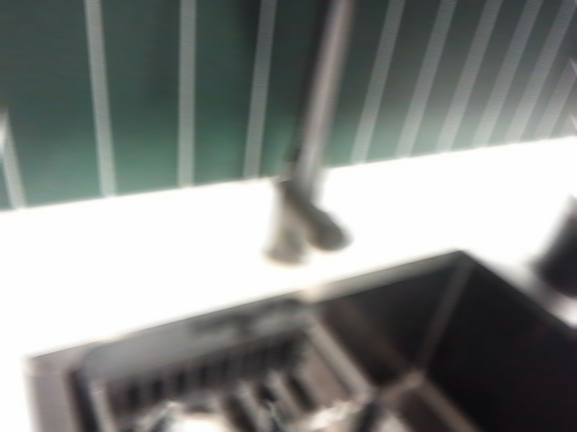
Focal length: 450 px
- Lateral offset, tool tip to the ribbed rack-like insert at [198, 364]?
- Left: 0.050 m.
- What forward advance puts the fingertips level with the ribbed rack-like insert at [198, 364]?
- 0.217 m.
